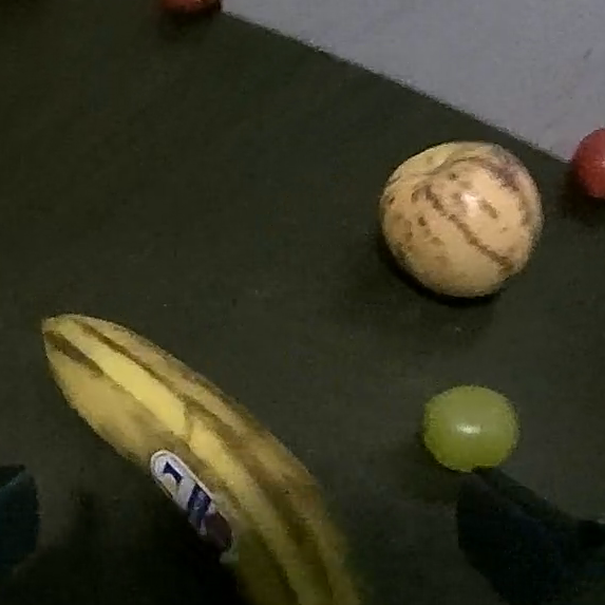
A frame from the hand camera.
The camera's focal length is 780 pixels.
Prompt: For a narrow frame that holds only half the photo, left or right, which half should go in so the tiny beige round fruit @ 458,210 is excluded?
Response: left

Prompt: If y increases upward from the bottom of the image, is the y of the spotted yellow banana minus the y of the tiny beige round fruit @ 458,210 positive or negative?
Response: negative

Prompt: Were the wrist camera rolled upside down about its lens axis, would the green grape @ 470,430 show up to the left or right of the spotted yellow banana?
Response: left

Prompt: To reach the green grape @ 470,430 from the image centre, should the gripper move towards or away from the image's right edge?
Response: towards

Prompt: If the tiny beige round fruit @ 458,210 tows the spotted yellow banana behind it, which way is the pair heading in the image, right or left?
Response: right

